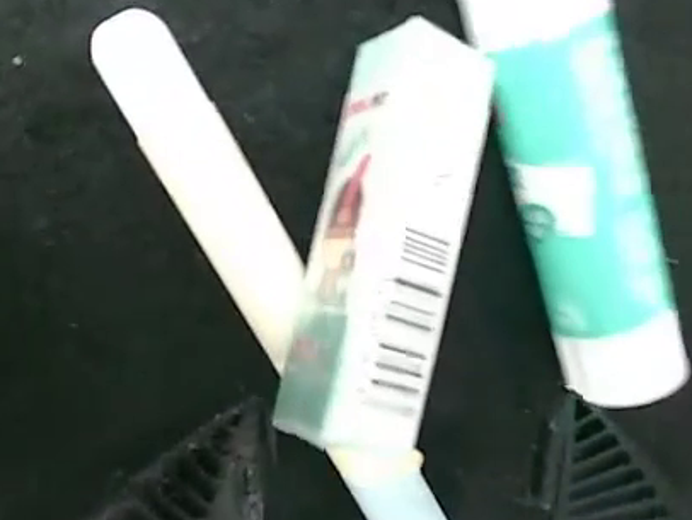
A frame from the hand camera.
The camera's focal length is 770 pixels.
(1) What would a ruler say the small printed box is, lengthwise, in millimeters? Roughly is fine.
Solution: approx. 58 millimeters
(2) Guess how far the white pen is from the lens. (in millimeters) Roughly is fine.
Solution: approx. 114 millimeters
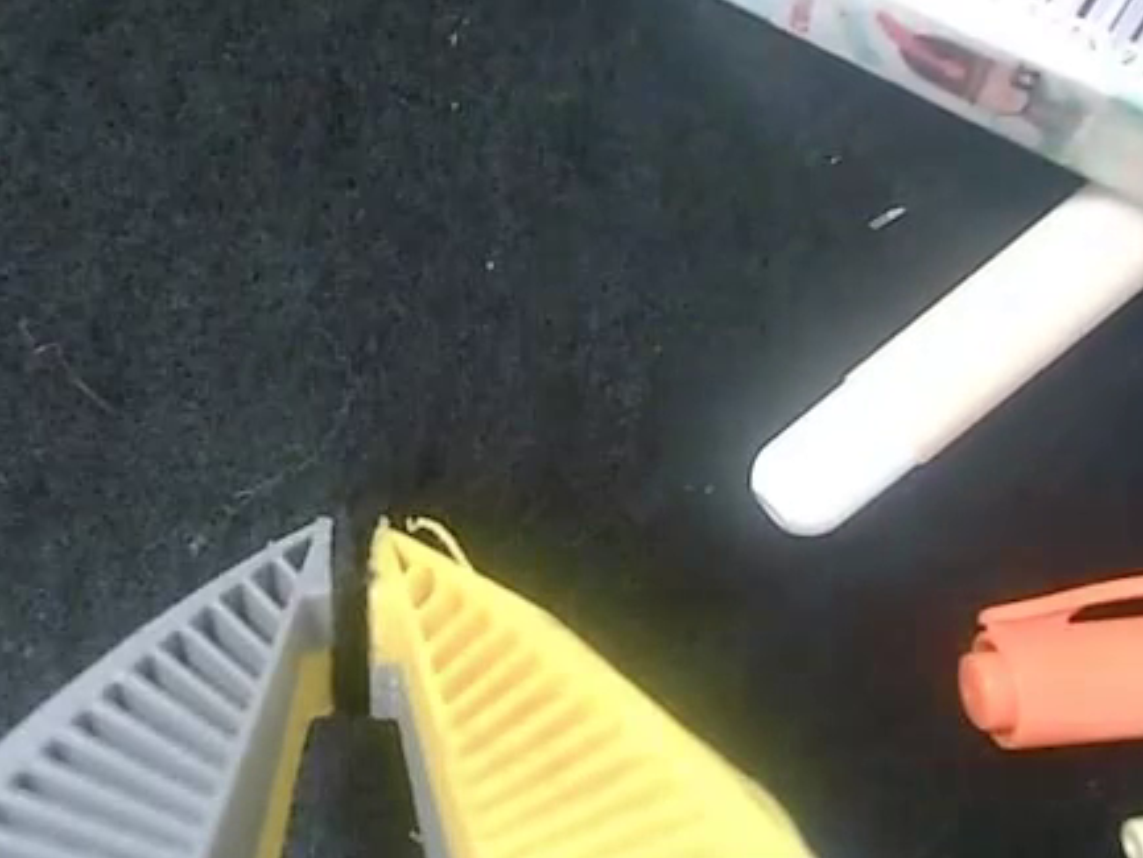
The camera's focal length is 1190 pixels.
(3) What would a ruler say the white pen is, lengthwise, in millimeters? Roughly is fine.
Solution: approx. 57 millimeters
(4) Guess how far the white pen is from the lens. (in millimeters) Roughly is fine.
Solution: approx. 142 millimeters
